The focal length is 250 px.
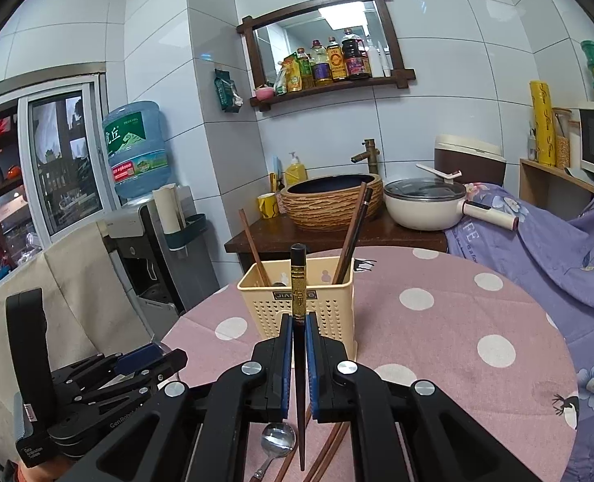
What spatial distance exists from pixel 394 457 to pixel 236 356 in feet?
1.326

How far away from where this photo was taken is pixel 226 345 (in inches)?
16.47

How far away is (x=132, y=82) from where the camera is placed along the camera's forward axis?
0.857 meters

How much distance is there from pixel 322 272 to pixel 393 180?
0.887 meters

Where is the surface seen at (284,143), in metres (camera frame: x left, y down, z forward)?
(0.064, -0.484, 1.175)

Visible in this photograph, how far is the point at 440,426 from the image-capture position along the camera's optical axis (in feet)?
0.137

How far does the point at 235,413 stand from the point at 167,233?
2.925 feet

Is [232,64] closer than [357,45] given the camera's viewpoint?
No

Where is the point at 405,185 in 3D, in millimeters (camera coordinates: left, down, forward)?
(-365, -193, 776)

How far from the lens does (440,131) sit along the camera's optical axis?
0.887 metres

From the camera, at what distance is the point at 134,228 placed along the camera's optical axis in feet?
2.557

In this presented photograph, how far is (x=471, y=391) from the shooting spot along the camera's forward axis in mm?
222

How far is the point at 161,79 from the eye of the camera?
0.802m

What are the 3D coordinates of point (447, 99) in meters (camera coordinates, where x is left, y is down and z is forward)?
(-0.646, -0.628, 0.810)

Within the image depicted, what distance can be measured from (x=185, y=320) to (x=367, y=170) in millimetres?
961

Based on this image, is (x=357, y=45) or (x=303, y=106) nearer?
(x=357, y=45)

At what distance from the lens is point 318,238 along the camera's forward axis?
31.99 inches

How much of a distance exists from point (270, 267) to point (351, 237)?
0.124 metres

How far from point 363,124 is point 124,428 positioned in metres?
1.175

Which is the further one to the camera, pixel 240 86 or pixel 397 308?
pixel 240 86

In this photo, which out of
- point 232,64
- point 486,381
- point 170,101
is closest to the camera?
point 486,381

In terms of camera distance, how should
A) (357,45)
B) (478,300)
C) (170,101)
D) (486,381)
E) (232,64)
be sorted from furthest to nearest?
(232,64) > (170,101) > (357,45) > (478,300) > (486,381)

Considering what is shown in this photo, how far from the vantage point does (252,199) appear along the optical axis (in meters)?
1.135
